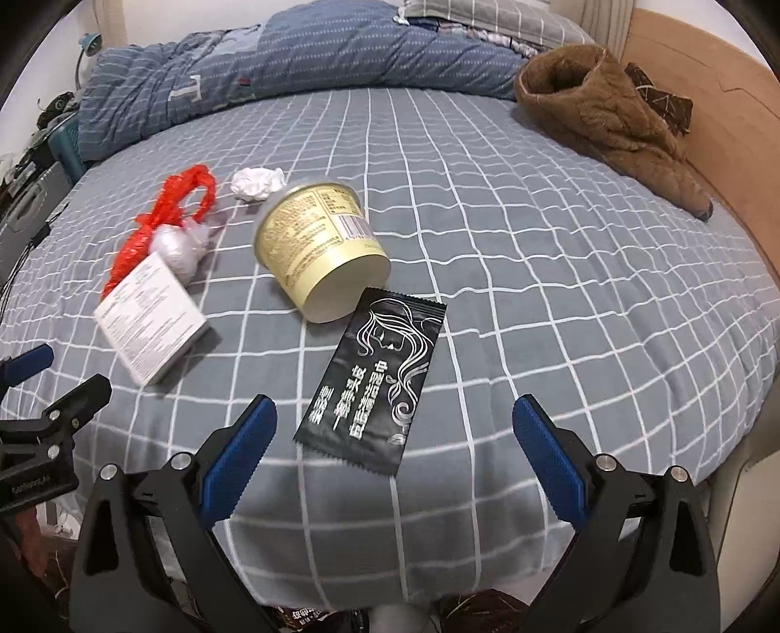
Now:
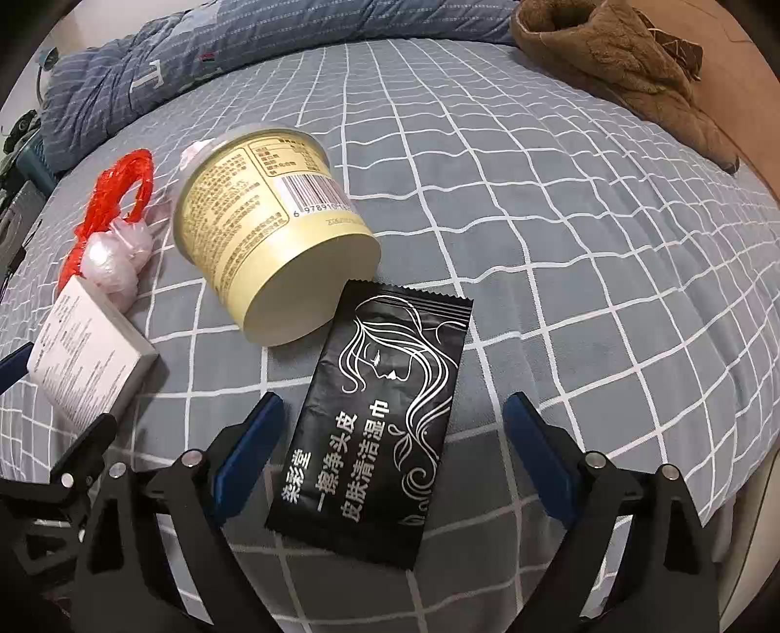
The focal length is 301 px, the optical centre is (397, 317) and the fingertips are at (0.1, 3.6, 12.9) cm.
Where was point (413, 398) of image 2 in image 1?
[403, 361]
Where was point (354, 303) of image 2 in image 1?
[369, 301]
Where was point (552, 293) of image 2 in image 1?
[506, 308]
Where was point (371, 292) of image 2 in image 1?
[381, 296]
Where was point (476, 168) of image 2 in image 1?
[462, 218]
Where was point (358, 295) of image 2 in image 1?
[372, 297]
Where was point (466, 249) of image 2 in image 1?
[447, 275]
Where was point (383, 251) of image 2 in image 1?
[392, 270]
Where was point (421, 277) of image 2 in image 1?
[414, 291]
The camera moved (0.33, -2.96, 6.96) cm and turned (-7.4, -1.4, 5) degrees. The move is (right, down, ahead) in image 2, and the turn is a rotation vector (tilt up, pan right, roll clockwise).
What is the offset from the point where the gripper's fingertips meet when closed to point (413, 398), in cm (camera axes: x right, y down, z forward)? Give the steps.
Match in image 1: (403, 361)
Lens distortion: small
Corrected for the turn = (403, 361) rotated by (7.4, 1.4, -5) degrees = (412, 321)
Shift in y = 321 - 398 = -77 px
Pixels from centre = 321 - 317 = 4 px
Depth = (focal length * move down - pixels from centre * move ahead) / shift = (301 * (-2.96) - 4 * 6.96) / (-77) = (-890.96 - 27.84) / (-77) = -918.8 / (-77) = 11.9 cm
Right of the camera = (x - centre x) * depth / focal length = (413 - 397) * 11.9 / 301 = 0.6 cm
Down from the camera = (y - centre y) * depth / focal length = (398 - 317) * 11.9 / 301 = 3.2 cm
Offset = (right, down, depth) - fingertips = (0.6, 3.2, 11.9) - (0.1, 3.6, 12.9) = (0.5, -0.4, -1.0) cm
Between the fingers? yes
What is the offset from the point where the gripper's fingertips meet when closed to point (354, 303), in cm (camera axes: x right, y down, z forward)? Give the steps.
Match in image 1: (369, 301)
Lens distortion: small
Corrected for the turn = (369, 301) rotated by (7.4, 1.4, -5) degrees = (373, 264)
Shift in y = 264 - 303 = -39 px
Pixels from centre = 264 - 317 = -53 px
Depth = (focal length * move down - pixels from centre * move ahead) / shift = (301 * (-2.96) - (-53) * 6.96) / (-39) = (-890.96 - (-368.88)) / (-39) = -522.08 / (-39) = 13.4 cm
Right of the camera = (x - centre x) * depth / focal length = (354 - 397) * 13.4 / 301 = -1.9 cm
Down from the camera = (y - centre y) * depth / focal length = (303 - 317) * 13.4 / 301 = -0.6 cm
Offset = (right, down, depth) - fingertips = (-1.9, -0.6, 13.4) - (0.1, 3.6, 12.9) = (-2.0, -4.2, 0.5) cm
Between the fingers? no
